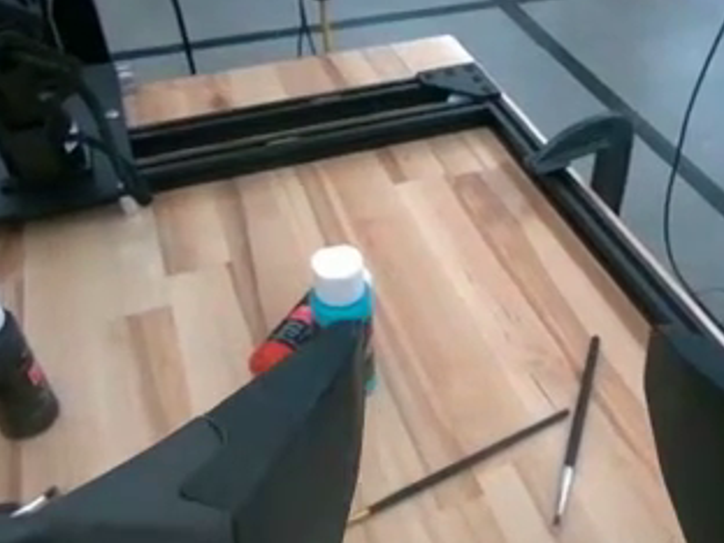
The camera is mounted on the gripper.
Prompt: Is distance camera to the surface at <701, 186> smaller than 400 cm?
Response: yep

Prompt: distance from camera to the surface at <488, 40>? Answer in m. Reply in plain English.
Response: In this image, the depth of the surface at <488, 40> is roughly 2.622 m.

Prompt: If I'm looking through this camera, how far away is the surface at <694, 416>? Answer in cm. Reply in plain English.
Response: The range from the camera to the surface at <694, 416> is 8.5 cm.

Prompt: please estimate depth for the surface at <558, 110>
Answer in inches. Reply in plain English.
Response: From the lens, the surface at <558, 110> is about 88.7 in away.

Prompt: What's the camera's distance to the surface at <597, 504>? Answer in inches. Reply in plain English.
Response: The distance from the camera to the surface at <597, 504> is 15.3 in.

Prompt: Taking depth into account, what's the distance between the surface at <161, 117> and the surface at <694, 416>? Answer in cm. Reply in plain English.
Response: The estimated distance from the surface at <694, 416> to the surface at <161, 117> is 65.8 cm.

